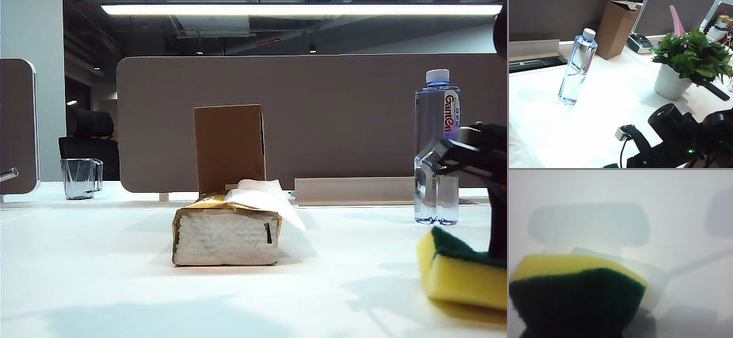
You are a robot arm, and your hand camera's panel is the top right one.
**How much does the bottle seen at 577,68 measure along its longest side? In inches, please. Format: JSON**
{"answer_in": 9.2}

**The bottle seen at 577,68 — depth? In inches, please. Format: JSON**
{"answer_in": 24.9}

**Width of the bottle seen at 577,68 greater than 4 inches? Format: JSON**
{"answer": false}

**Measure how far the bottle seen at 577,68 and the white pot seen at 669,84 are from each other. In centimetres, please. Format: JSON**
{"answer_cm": 44.2}

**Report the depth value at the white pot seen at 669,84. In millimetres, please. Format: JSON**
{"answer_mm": 916}

